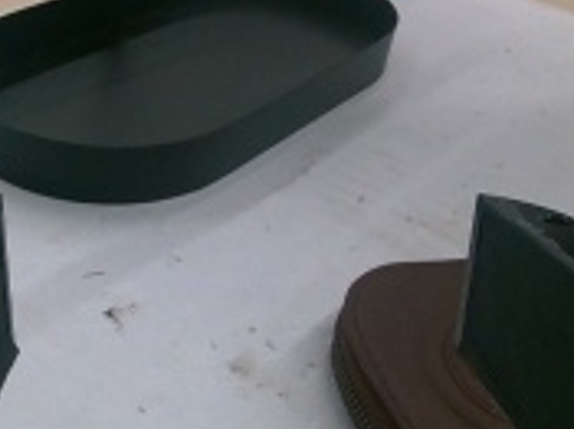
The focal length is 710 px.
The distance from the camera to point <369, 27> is 482 millimeters.
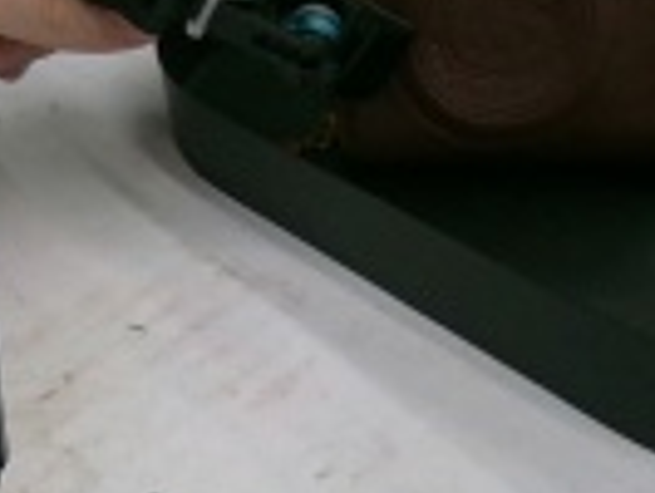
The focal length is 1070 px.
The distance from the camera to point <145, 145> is 356 millimeters.
